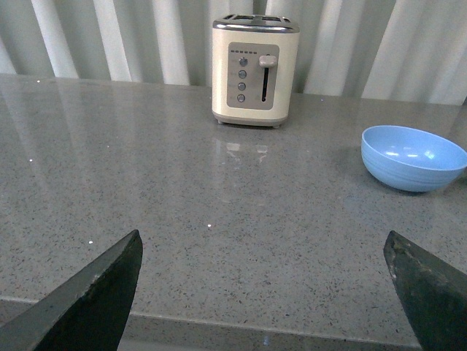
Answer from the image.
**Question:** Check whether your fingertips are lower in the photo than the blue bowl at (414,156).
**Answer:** yes

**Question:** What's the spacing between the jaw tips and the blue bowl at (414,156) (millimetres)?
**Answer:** approx. 438 mm

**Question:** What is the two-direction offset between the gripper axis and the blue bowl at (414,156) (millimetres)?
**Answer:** right 269 mm and down 121 mm

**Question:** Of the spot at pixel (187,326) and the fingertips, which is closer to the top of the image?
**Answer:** the fingertips

